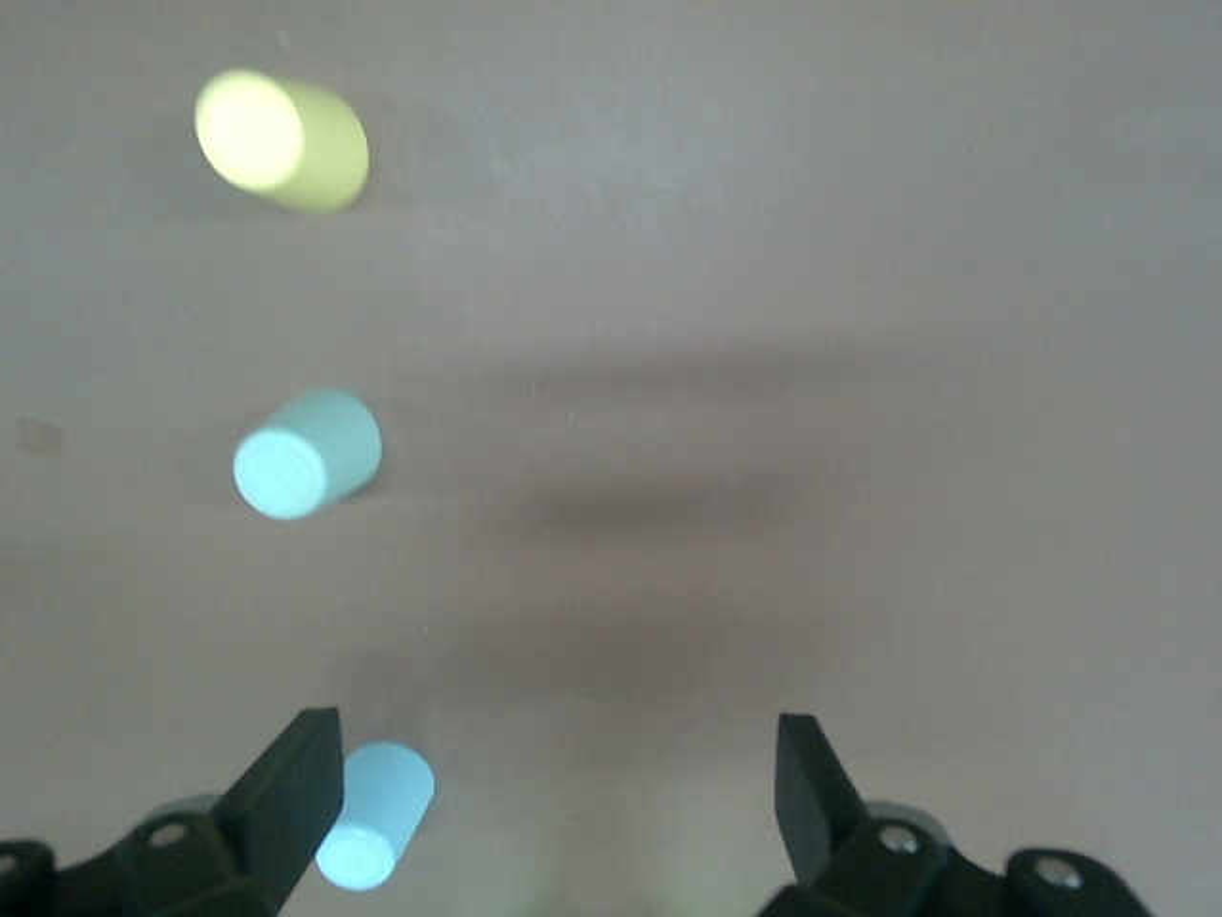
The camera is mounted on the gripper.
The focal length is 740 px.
need width of the yellow cup at (x=287, y=142)
In mm, please. Roughly is fine. Digits only.
68
What distance is the yellow cup at (x=287, y=142) from the camera at, in mm? Roughly is fine. Digits only.
391
For a 54 millimeters opening, is the light blue cup at (x=316, y=449) narrow enough?
Nope.
I need the actual distance from the light blue cup at (x=316, y=449) to the yellow cup at (x=287, y=142), not the on-screen one. In mm, please. Roughly is fine. Digits only.
171
Figure out the length of the yellow cup at (x=287, y=142). In mm, please. Roughly is fine. Digits only.
102
